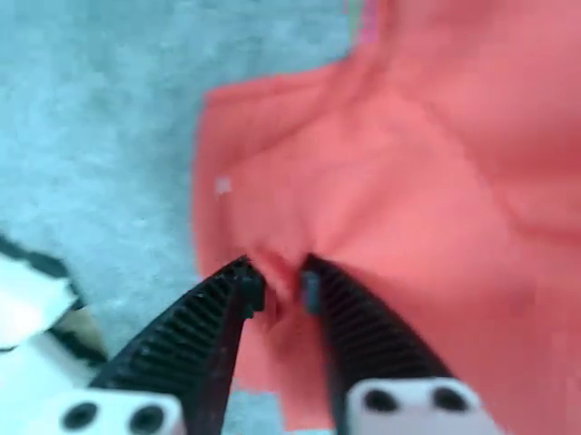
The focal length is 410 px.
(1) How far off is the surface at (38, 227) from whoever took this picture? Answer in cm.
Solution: I'd say 13.6 cm.
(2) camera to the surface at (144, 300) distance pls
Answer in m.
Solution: Estimated at 0.145 m.
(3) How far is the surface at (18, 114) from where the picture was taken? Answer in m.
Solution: The camera is 0.113 m from the surface at (18, 114).
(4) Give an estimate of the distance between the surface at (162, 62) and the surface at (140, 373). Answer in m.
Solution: Around 0.069 m.
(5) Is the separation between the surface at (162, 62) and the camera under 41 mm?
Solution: Nope
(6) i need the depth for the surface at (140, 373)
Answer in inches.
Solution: Depth: 3.3 in.
